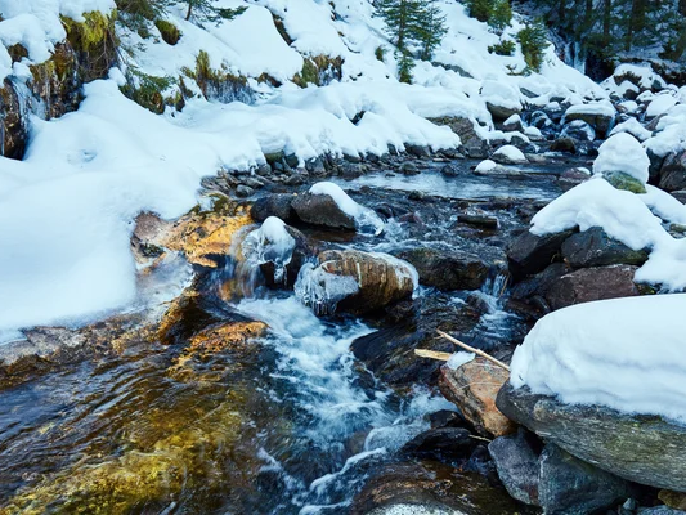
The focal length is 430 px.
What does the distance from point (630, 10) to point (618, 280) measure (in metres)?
43.6

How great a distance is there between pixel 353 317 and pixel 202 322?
5.86 feet

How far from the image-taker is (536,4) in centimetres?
4097

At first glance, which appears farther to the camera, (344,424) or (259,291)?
(259,291)

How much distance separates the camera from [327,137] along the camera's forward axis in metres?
12.2

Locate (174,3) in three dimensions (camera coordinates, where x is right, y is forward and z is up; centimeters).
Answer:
(-497, 1267, 750)

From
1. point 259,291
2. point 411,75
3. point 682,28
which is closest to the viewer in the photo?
point 259,291

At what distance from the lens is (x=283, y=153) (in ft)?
35.4

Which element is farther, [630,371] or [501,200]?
[501,200]

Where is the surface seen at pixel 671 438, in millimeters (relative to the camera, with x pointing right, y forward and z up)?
(1503, 1934, -828)

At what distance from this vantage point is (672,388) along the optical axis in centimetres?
192

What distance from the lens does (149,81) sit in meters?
9.37

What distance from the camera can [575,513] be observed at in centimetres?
233

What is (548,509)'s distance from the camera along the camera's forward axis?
2355mm

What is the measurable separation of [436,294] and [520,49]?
106 ft

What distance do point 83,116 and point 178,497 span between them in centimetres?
711

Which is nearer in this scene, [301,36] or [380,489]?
[380,489]

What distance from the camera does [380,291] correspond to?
5.34 meters

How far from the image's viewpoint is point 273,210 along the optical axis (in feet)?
24.6

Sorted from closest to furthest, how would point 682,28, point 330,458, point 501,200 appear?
point 330,458 → point 501,200 → point 682,28

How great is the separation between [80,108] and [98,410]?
688 cm

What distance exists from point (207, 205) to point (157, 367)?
372cm

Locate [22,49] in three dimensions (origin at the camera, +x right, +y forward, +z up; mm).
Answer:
(-5038, 6786, 3269)
